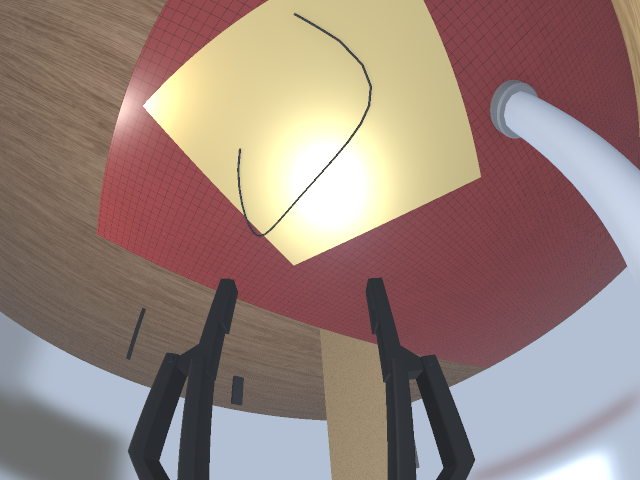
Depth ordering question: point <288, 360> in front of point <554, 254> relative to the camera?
Nope
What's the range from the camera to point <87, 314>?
Maybe 1.727 m.
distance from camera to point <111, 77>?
It's 0.666 m away.
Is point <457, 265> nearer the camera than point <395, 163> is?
Nope
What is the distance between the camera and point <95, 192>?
Somewhere near 0.985 m.
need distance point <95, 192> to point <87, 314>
Somewhere around 1.534 m.
